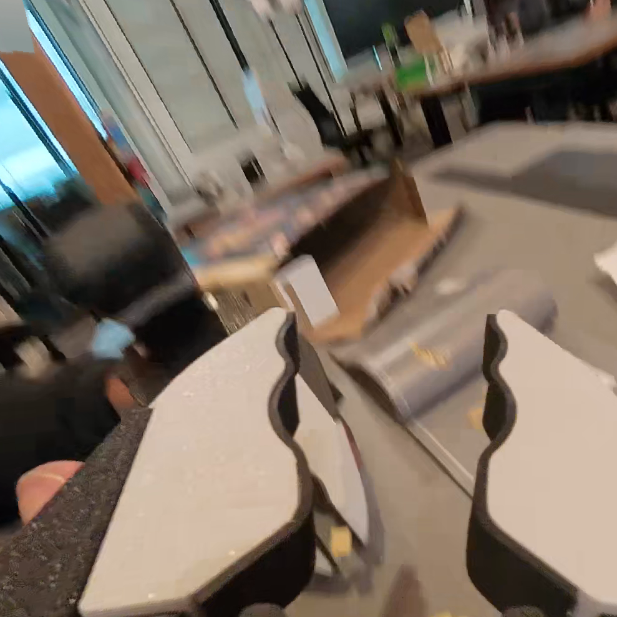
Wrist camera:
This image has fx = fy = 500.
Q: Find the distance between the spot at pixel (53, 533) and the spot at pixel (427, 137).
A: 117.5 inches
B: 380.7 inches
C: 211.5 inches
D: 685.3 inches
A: C: 211.5 inches
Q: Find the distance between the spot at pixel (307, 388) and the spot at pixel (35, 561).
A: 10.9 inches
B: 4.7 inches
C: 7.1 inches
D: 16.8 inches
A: C: 7.1 inches
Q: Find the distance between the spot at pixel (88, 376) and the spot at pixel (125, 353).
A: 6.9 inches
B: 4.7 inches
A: B: 4.7 inches
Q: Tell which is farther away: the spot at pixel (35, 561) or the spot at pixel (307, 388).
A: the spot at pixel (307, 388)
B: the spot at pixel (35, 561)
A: A: the spot at pixel (307, 388)
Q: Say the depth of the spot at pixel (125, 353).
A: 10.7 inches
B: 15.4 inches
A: A: 10.7 inches
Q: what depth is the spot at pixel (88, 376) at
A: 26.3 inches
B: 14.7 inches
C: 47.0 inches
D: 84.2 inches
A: B: 14.7 inches
